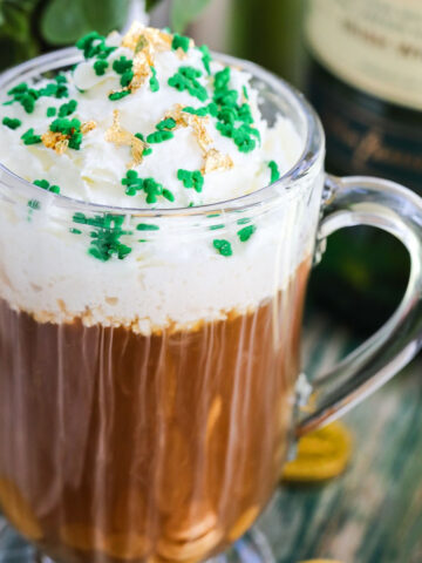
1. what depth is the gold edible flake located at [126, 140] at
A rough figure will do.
31 cm.
